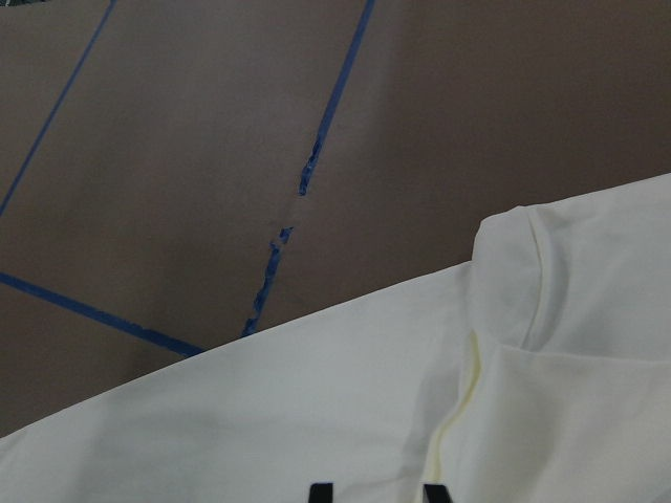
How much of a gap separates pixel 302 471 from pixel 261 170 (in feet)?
0.794

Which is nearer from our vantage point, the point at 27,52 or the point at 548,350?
the point at 548,350

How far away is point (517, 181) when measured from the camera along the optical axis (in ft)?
1.050

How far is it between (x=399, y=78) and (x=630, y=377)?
0.271 meters

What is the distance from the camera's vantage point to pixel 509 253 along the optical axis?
0.995ft

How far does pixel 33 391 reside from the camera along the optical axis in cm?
43.6

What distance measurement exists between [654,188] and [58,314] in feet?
1.622

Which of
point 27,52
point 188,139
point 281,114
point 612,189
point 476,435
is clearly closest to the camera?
point 476,435

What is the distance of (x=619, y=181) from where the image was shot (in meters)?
0.293

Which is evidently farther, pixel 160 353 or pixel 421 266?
pixel 160 353

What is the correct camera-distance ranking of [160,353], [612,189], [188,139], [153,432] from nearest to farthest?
[612,189]
[153,432]
[160,353]
[188,139]

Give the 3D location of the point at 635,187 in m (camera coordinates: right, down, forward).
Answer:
(0.178, -0.037, 0.288)

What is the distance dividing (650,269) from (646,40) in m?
0.162

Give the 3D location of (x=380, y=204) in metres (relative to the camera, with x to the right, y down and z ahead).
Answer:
(0.032, -0.033, 0.357)

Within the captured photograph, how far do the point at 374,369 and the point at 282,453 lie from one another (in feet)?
0.269

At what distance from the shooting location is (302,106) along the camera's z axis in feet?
1.407

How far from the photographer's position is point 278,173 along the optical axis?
41.1cm

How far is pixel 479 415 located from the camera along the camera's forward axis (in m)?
0.276

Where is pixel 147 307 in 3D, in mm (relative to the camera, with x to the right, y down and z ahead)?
(-163, 50, 416)

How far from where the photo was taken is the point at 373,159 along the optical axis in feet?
1.229

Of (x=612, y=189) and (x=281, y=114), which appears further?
(x=281, y=114)

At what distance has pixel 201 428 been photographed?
34.8 centimetres

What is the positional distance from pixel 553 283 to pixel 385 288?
0.104m
